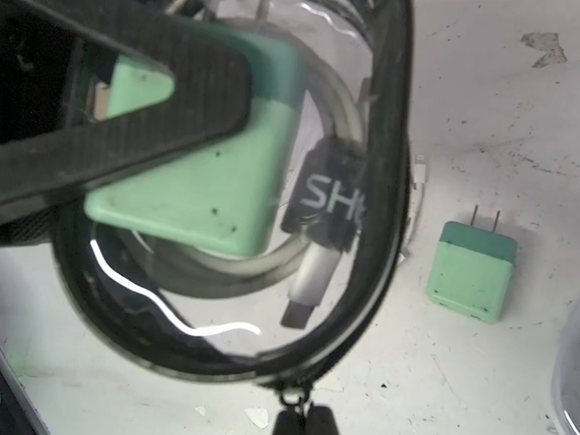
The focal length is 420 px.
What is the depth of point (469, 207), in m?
0.276
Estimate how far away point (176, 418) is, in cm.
30.2
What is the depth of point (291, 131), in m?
0.091
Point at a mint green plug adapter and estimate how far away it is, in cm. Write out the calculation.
Location: (476, 253)
Endpoints: (460, 312), (483, 229)
Size in pixels = √((483 − 460)² + (312 − 229)²) = 86 px
Real size ≈ 4.6 cm
Depth = focal length × real size ÷ size in pixels = 420 × 4.6 ÷ 86 = 22.5 cm
